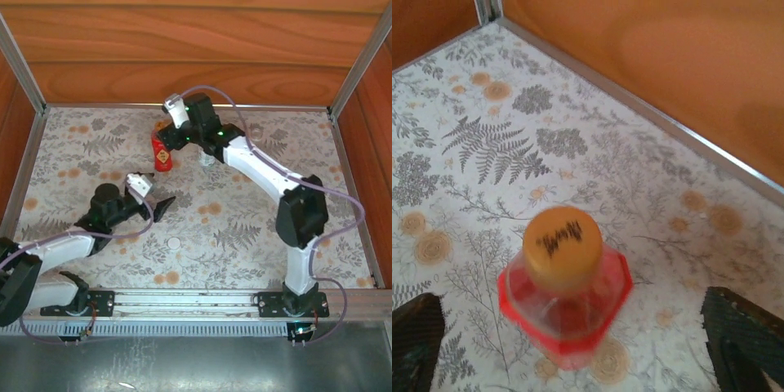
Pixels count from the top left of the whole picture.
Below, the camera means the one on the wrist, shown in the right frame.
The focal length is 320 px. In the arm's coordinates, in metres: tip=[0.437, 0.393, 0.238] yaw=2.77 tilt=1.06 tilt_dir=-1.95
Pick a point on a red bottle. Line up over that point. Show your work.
Red bottle: at (566, 306)
Spot straight below the gripper: (572, 336)
Error right in the picture ≈ -0.003 m
Error up in the picture ≈ 0.010 m
Picture right, in the arm's axes = (cos(yaw), sin(yaw)) = (cos(2.77), sin(2.77)) = (-0.932, 0.363)
Picture up, in the arm's axes = (-sin(yaw), cos(yaw)) = (-0.363, -0.932)
Move = error right × picture right + error up × picture up = -0.003 × (-0.932, 0.363) + 0.010 × (-0.363, -0.932) = (-0.001, -0.010) m
Goal = tip + move = (0.437, 0.393) + (-0.001, -0.010) = (0.436, 0.383) m
Length of the move = √((-0.001)² + (-0.010)²) = 0.010 m
Already lined up (within 0.02 m)? 0.010 < 0.02, so yes
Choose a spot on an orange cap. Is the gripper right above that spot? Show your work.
Orange cap: at (563, 238)
Spot straight below the gripper: (572, 336)
Error right in the picture ≈ -0.004 m
Error up in the picture ≈ 0.023 m
Picture right, in the arm's axes = (cos(yaw), sin(yaw)) = (cos(2.77), sin(2.77)) = (-0.932, 0.363)
Picture up, in the arm's axes = (-sin(yaw), cos(yaw)) = (-0.363, -0.932)
Move = error right × picture right + error up × picture up = -0.004 × (-0.932, 0.363) + 0.023 × (-0.363, -0.932) = (-0.005, -0.023) m
Goal = tip + move = (0.437, 0.393) + (-0.005, -0.023) = (0.432, 0.370) m
Length of the move = √((-0.005)² + (-0.023)²) = 0.024 m
Lined up (within 0.02 m)? 0.024 ≥ 0.02, so no
